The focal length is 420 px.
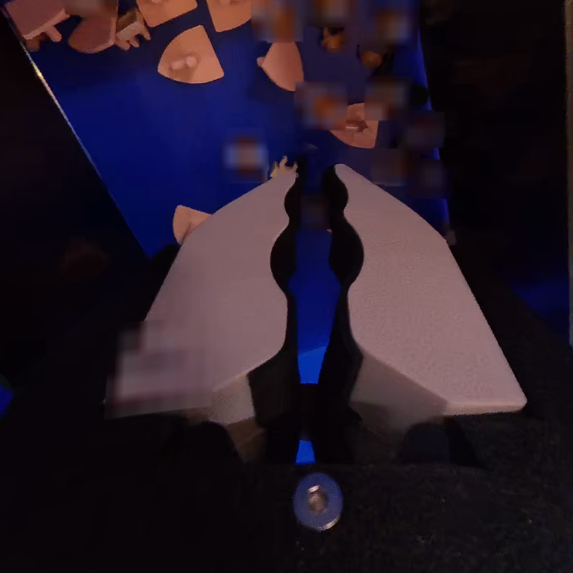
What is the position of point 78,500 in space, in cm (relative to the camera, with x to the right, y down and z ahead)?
(-2.5, 2.5, 6.0)

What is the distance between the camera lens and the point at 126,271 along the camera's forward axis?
0.504ft

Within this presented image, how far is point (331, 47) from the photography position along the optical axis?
0.396ft

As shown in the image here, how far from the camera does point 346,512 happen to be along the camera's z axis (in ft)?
0.18

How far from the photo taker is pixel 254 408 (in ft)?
0.25

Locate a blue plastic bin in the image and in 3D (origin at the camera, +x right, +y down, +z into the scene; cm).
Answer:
(166, 141), at (-4.0, -5.0, 14.0)

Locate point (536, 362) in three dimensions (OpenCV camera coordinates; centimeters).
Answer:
(4.1, 1.2, 7.0)

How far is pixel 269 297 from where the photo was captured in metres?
0.08

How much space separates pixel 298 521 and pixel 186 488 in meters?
0.01

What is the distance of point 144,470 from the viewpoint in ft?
0.21

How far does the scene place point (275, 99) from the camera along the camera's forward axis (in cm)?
13.3

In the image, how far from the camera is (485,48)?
3.51 inches
